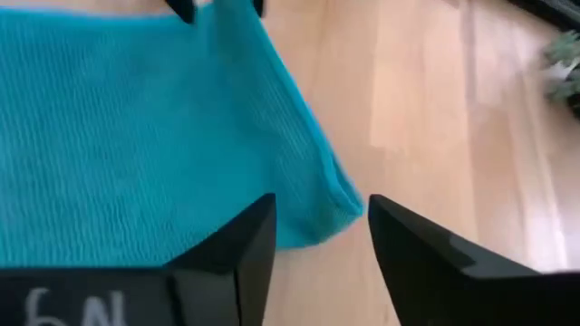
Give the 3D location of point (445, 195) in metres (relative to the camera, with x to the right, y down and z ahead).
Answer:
(0.111, 0.022, 0.210)

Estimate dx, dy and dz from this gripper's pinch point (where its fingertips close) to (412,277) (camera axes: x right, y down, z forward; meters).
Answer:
(0.019, 0.009, -0.038)

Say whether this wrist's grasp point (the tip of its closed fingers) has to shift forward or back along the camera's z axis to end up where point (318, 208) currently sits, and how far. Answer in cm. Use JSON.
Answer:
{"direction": "forward", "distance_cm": 3.9}

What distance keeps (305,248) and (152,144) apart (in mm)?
96

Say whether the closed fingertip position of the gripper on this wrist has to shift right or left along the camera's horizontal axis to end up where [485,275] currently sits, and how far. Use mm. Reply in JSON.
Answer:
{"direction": "right", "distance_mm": 27}

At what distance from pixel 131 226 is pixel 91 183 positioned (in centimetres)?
2.7

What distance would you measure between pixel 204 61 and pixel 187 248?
0.10 meters

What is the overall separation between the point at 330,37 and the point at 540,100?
0.24 m

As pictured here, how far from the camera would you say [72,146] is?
0.14 metres

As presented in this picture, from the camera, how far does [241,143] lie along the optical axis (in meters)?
0.16

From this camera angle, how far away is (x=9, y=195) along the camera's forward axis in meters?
0.12

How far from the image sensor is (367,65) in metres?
0.22

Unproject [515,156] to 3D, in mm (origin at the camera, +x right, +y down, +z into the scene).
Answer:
(196, -7, 254)

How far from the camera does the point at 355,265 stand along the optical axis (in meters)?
0.17

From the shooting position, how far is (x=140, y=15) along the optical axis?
0.553ft

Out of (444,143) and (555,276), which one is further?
(444,143)

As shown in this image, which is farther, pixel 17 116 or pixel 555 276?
pixel 17 116

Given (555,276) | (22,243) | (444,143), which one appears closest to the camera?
(555,276)

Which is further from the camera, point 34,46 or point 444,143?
point 444,143

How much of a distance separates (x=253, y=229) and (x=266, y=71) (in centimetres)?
9.1

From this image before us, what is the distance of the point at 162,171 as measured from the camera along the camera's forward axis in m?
0.14

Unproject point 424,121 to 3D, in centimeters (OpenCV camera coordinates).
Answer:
(10.3, -3.3, 22.7)

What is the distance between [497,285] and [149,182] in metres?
0.14

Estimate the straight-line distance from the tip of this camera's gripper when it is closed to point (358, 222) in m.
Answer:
0.07

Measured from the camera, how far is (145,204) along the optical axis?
0.14 meters

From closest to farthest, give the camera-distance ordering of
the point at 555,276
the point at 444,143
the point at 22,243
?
the point at 555,276
the point at 22,243
the point at 444,143

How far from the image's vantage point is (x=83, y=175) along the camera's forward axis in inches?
5.23
